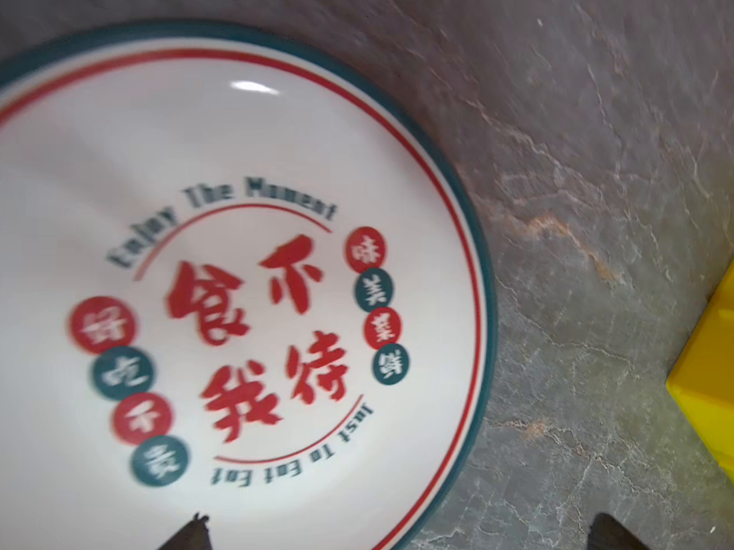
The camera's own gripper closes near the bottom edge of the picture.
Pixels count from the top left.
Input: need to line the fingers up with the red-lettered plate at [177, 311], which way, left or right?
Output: left
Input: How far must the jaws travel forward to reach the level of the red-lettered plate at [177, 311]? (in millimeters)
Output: 63 millimeters
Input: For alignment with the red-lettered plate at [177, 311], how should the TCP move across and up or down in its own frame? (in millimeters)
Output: left: 80 millimeters; up: 28 millimeters
